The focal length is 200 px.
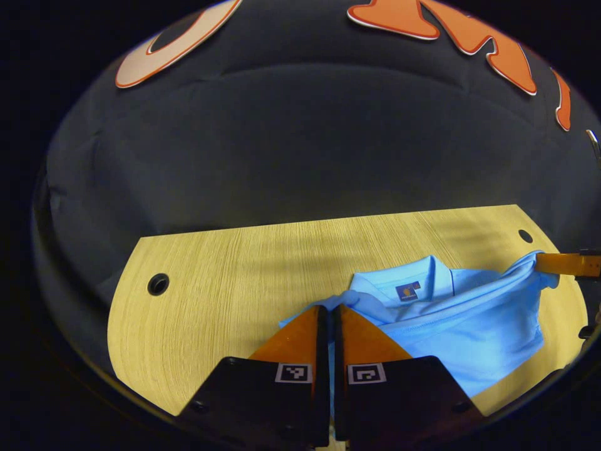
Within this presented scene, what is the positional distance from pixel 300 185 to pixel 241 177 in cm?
9.4

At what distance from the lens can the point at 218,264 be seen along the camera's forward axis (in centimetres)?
32.7

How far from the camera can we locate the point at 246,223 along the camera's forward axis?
37.5 centimetres

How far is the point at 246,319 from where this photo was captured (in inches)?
9.55

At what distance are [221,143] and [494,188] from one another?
1.941 feet

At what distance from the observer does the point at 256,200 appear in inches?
12.97

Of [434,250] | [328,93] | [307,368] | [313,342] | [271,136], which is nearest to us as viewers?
[307,368]

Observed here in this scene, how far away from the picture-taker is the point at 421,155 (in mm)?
258

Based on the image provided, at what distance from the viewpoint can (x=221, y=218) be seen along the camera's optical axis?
0.359 m

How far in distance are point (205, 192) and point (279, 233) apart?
0.161 m

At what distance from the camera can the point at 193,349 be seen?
0.202 metres

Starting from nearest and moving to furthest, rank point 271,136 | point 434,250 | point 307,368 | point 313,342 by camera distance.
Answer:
point 307,368 < point 313,342 < point 271,136 < point 434,250

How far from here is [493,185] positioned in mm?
303

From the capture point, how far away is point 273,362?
0.220 feet

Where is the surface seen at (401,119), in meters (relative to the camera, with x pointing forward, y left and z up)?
(0.214, -0.132, 0.168)

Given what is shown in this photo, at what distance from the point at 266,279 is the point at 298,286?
53 millimetres

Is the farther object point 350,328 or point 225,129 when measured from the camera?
point 225,129

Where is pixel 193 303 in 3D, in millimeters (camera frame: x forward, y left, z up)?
(266, 176, -137)

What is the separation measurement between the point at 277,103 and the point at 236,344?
350mm

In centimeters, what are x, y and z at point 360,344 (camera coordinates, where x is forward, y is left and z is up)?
(8.4, -2.9, -7.1)

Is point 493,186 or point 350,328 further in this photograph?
point 493,186

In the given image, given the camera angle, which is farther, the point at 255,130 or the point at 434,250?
the point at 434,250

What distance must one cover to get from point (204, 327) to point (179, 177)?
0.261m
